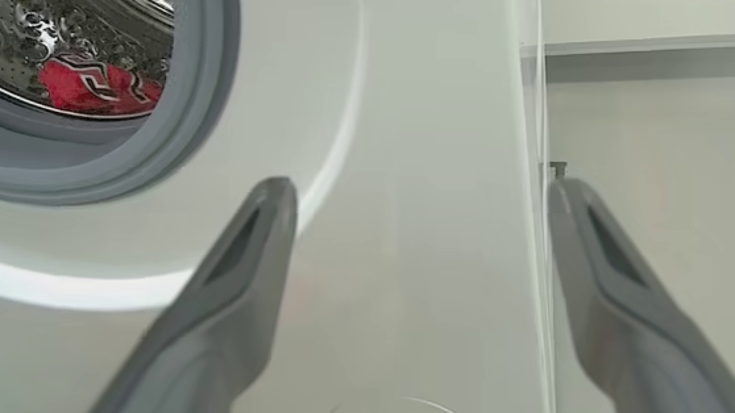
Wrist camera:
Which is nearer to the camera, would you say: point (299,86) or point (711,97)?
Point (299,86).

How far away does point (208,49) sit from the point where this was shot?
Roughly 12.4 inches.

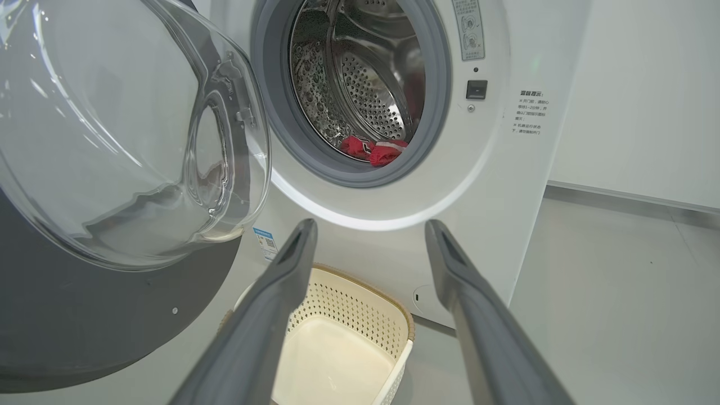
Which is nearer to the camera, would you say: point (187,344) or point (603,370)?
Point (603,370).

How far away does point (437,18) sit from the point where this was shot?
Roughly 11.5 inches.

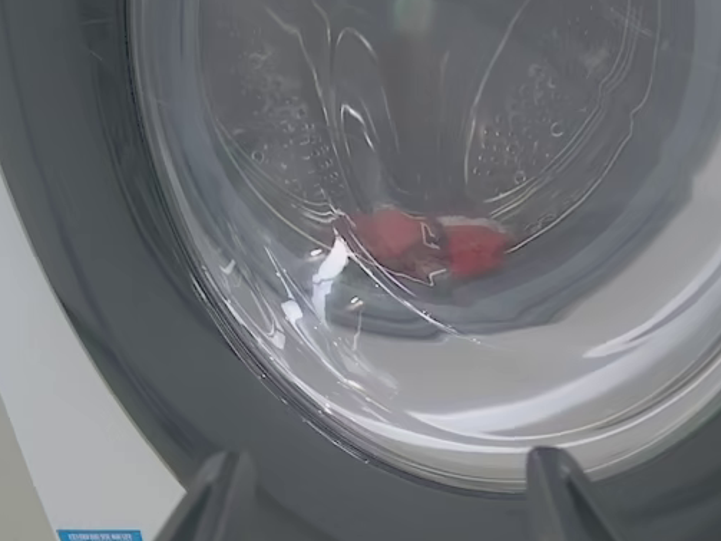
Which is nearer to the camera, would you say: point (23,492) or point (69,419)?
Point (69,419).

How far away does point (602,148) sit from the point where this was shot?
Roughly 17.1 inches.

